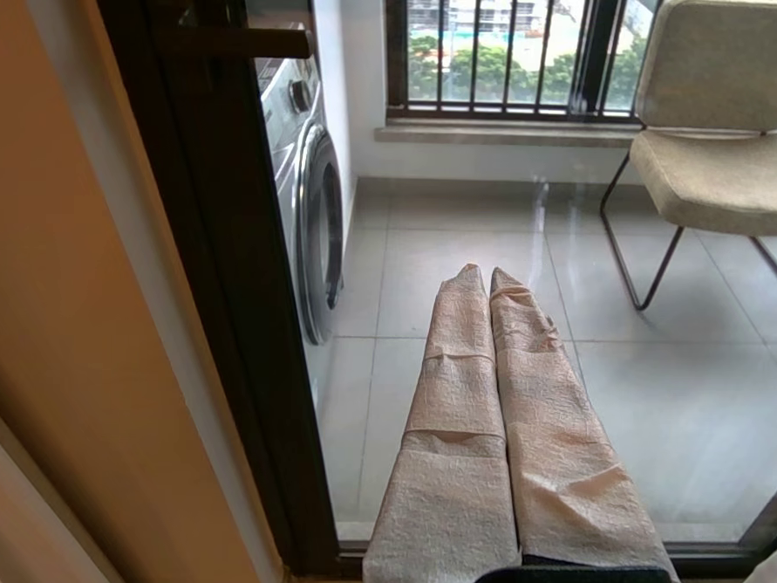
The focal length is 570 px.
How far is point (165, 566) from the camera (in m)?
0.850
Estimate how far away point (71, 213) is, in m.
0.470
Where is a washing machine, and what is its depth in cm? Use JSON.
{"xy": [303, 151], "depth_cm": 101.2}
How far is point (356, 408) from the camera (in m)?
1.411
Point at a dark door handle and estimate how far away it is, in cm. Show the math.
Position in the image: (179, 40)
Edges: (153, 40), (311, 45)
Apparent size = sqrt((311 - 153)^2 + (45 - 40)^2) = 158 px
True size: about 11.8 cm
Depth = focal length * true size / apparent size = 570 * 11.8 / 158 = 42.6 cm
